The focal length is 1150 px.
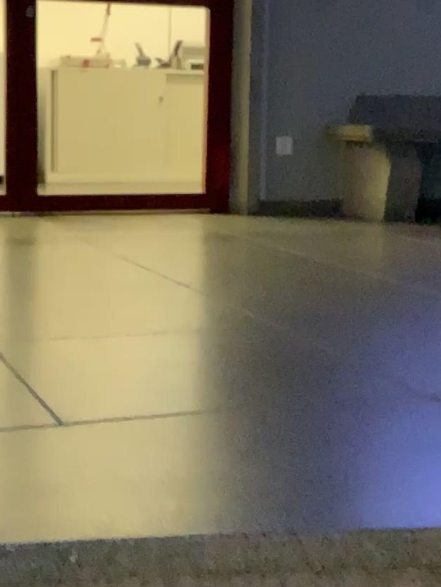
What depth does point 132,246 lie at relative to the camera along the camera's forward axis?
176 inches

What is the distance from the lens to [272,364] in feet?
8.07

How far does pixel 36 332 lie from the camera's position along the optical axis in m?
2.73

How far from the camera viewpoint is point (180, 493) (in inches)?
65.0

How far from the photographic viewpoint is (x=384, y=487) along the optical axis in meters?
1.70

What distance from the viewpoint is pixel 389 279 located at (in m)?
3.67

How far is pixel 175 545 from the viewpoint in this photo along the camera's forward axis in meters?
1.50

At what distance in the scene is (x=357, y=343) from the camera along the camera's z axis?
2698 mm

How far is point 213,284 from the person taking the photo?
3.52 metres
